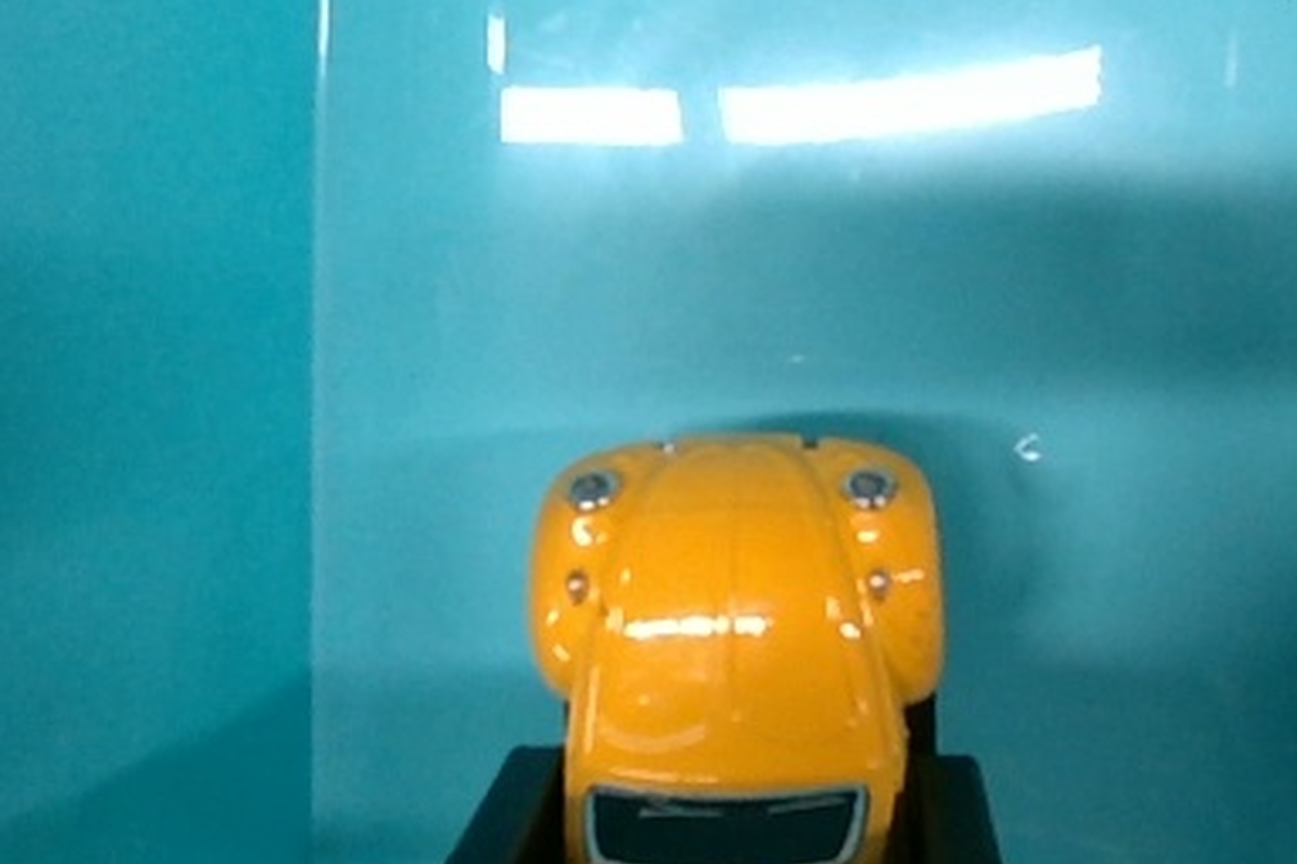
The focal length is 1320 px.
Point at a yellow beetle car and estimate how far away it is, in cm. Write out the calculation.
Pixel: (733, 601)
Edge pixels: (567, 804), (895, 804)
Size in pixels = 895 - 567 = 328 px
True size ≈ 3.5 cm
Distance from the camera = focal length * true size / size in pixels = 1320 * 3.5 / 328 = 14.1 cm
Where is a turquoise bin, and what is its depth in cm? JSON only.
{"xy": [1224, 49], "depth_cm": 18.2}
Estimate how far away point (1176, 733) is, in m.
0.197
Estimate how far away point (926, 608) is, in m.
0.153
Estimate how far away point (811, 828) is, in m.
0.137
